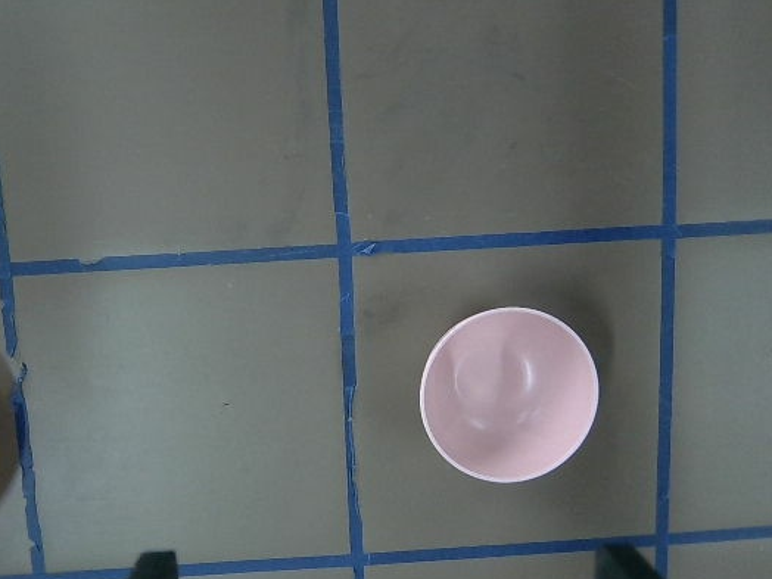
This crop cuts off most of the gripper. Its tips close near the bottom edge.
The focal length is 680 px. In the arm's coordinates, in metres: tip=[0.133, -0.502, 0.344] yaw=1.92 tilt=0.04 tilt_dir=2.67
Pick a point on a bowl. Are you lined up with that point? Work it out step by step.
Bowl: at (510, 389)
Going straight down, the gripper lands at: (338, 360)
Gap right in the picture ≈ 0.127 m
Gap up in the picture ≈ -0.025 m
Picture right, in the arm's axes = (cos(yaw), sin(yaw)) = (cos(1.92), sin(1.92)) = (-0.342, 0.940)
Picture up, in the arm's axes = (-sin(yaw), cos(yaw)) = (-0.940, -0.342)
Move = gap right × picture right + gap up × picture up = 0.127 × (-0.342, 0.940) + (-0.025) × (-0.940, -0.342) = (-0.020, 0.128) m
Target = tip + move = (0.133, -0.502) + (-0.020, 0.128) = (0.113, -0.374) m
Length of the move = √((-0.020)² + 0.128²) = 0.130 m
Lined up (within 0.02 m)? 0.130 ≥ 0.02, so no
